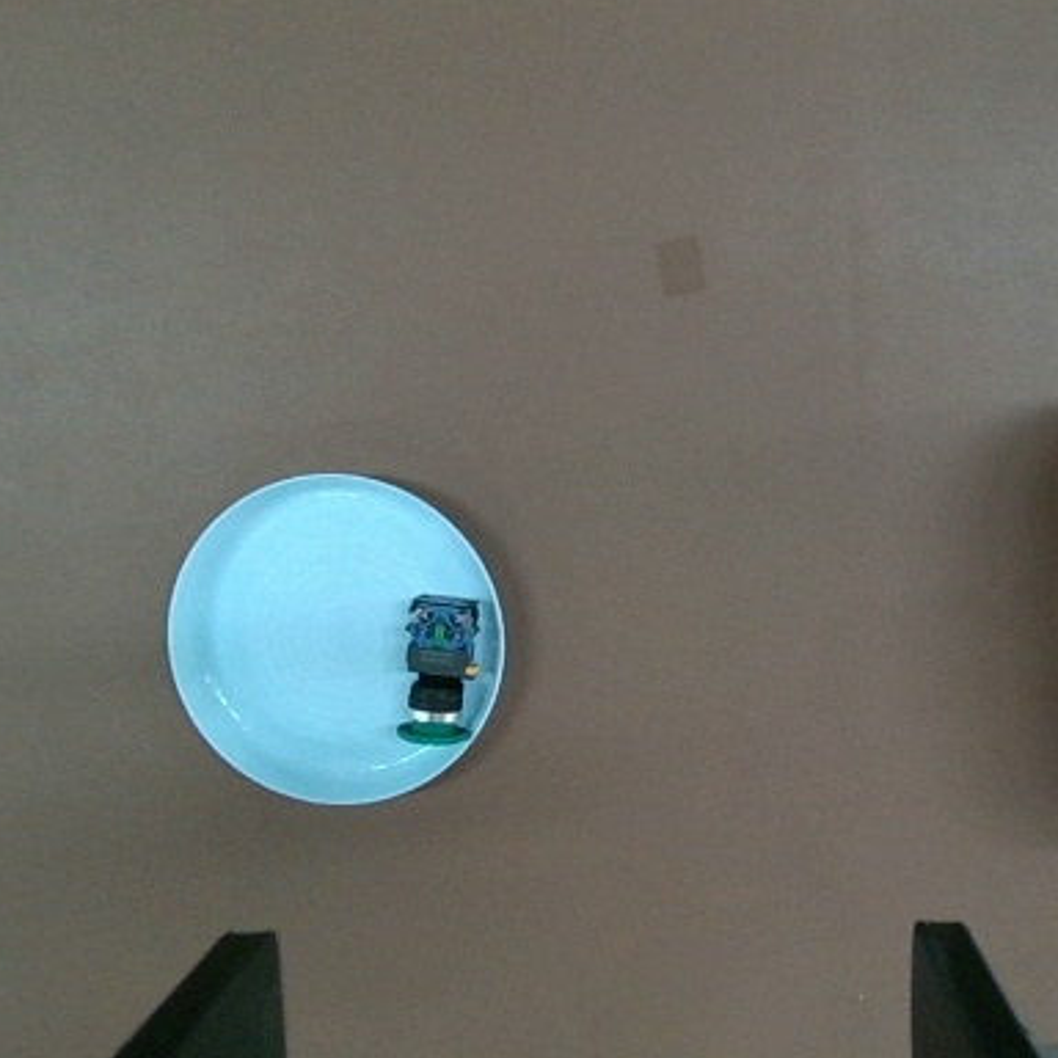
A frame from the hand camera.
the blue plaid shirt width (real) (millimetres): No blue plaid shirt in this image.
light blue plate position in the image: (290, 651)
